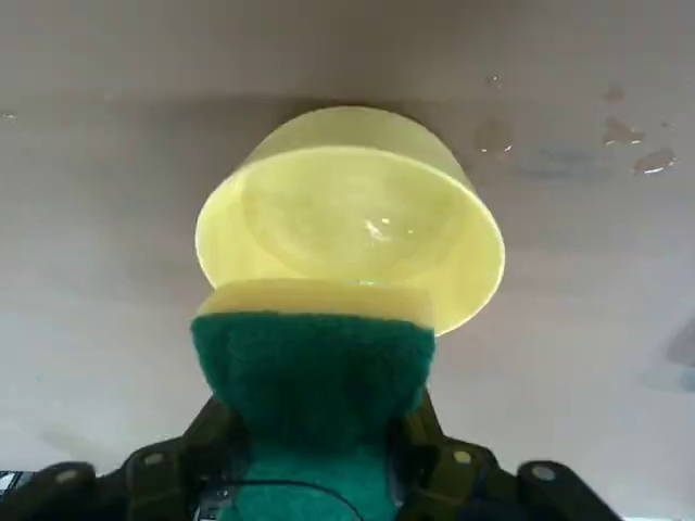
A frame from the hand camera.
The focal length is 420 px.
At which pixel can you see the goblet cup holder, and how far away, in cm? No goblet cup holder in view, so I can't say.
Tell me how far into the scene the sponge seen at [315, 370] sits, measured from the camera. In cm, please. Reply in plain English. Depth: 11.2 centimetres.
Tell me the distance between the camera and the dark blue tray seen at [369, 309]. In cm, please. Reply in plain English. I can't spot any dark blue tray.
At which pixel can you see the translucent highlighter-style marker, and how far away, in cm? I'd need a view that shows the translucent highlighter-style marker, and this one doesn't.
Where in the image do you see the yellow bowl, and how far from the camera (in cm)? [349, 207], 19.0 centimetres
